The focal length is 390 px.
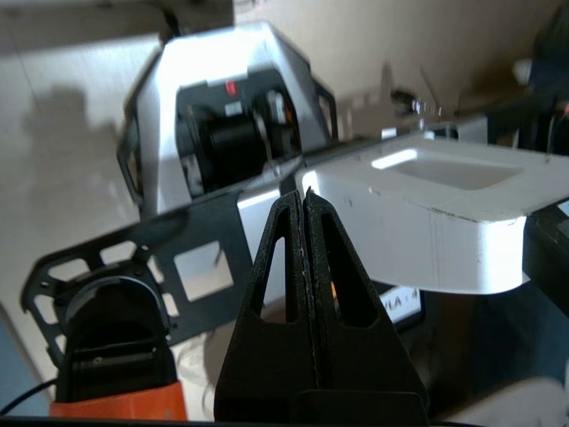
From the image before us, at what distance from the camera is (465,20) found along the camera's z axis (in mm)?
1411

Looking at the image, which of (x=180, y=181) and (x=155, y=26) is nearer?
(x=180, y=181)

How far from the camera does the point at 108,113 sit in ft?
3.446

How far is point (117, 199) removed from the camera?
1.144 meters

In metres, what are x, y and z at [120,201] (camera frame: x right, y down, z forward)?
(-0.501, -0.035, 1.152)

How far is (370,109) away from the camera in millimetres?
1393

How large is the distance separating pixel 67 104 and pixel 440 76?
125.4 centimetres

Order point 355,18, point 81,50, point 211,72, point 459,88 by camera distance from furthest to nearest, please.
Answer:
point 459,88 > point 355,18 > point 81,50 > point 211,72

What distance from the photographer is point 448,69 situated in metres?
1.459

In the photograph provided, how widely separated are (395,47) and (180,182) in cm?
92.1

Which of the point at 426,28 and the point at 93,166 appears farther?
the point at 426,28

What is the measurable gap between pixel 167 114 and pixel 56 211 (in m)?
0.546

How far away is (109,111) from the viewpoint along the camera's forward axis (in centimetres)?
105.0

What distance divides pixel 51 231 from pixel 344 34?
1090 millimetres

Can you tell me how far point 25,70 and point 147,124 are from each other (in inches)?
16.59

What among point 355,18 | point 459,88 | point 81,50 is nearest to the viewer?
point 81,50

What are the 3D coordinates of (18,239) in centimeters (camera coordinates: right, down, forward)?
(-77.1, 7.6, 107.2)

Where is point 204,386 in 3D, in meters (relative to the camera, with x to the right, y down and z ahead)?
(-0.280, 0.597, 1.309)

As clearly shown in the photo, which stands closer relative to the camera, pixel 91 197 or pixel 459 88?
pixel 91 197

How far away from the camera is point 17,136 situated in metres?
0.981

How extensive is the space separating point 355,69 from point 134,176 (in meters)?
0.831

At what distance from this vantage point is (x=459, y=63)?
1470 mm

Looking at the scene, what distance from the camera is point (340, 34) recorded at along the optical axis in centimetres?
125.0
